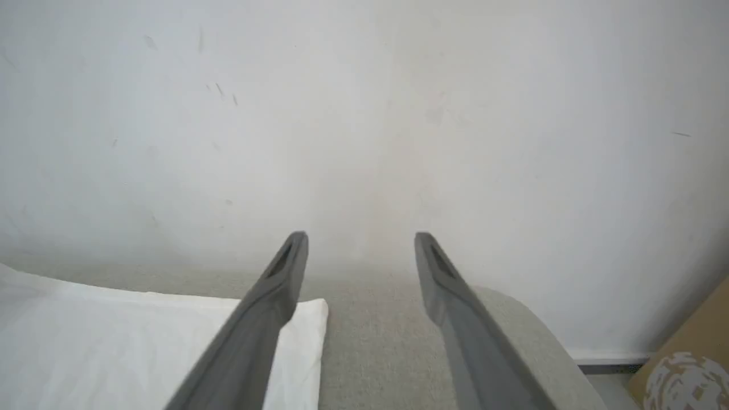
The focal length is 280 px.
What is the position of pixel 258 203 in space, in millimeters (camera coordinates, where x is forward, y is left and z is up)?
(434, 161, 1)

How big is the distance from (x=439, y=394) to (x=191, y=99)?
17.10 inches

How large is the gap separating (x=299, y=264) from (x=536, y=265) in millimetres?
535

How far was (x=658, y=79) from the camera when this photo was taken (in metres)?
0.35

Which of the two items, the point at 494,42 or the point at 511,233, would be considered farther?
the point at 511,233

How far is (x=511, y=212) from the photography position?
45.0 cm

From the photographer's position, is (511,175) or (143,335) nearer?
(143,335)

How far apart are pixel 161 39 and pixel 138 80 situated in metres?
0.06

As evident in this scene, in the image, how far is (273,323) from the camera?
0.08 meters

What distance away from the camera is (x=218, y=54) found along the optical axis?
1.107 feet

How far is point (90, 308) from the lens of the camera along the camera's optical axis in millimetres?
270

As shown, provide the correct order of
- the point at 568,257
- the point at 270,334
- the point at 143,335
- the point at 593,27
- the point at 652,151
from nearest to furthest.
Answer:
1. the point at 270,334
2. the point at 143,335
3. the point at 593,27
4. the point at 652,151
5. the point at 568,257

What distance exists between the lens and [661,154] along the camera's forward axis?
1.326 feet

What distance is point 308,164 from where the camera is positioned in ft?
1.33

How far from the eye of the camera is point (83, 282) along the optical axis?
0.31 meters

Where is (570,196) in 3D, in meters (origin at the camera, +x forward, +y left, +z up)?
(0.437, -0.332, 0.012)

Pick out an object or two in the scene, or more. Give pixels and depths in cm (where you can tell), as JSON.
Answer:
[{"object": "cardboard box", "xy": [689, 365]}, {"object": "white wall", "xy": [365, 114], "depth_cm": 37.4}]

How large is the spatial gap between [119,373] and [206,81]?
1.053ft
